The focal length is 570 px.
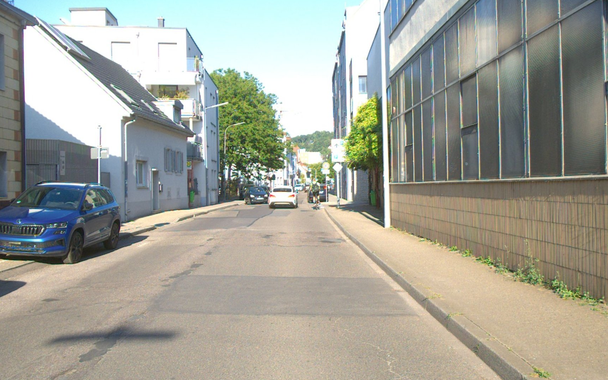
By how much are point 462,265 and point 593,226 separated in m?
3.36

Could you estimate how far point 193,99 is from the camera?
43171mm

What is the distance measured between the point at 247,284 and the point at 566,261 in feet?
15.4

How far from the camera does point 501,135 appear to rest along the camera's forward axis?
9.32m

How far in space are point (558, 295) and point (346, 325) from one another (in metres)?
2.74

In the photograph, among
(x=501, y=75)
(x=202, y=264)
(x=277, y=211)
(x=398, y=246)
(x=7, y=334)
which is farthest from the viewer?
(x=277, y=211)

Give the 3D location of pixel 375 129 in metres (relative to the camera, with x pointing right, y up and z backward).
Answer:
(3.12, 2.49, -24.97)

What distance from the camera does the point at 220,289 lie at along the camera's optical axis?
8705 millimetres

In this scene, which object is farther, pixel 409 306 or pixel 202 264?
pixel 202 264

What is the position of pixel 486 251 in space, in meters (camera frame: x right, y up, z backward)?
(3.19, -1.03, -10.05)

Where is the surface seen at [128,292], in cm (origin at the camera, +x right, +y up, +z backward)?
(-267, -149, -872)

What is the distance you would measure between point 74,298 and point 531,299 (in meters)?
6.49

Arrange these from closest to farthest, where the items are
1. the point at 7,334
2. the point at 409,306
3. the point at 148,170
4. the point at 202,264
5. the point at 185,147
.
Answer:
the point at 7,334 < the point at 409,306 < the point at 202,264 < the point at 148,170 < the point at 185,147

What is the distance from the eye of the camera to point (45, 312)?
25.1ft

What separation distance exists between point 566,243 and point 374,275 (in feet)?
12.1

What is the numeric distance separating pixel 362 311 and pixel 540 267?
2.65 metres

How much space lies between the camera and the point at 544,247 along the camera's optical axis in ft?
25.8

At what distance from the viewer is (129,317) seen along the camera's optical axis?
6889mm

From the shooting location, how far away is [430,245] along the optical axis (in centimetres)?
1290

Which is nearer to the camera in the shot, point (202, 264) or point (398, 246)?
point (202, 264)

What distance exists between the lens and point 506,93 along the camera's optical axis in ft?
30.9

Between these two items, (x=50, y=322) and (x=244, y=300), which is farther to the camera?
(x=244, y=300)

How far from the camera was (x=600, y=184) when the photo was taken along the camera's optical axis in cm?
645
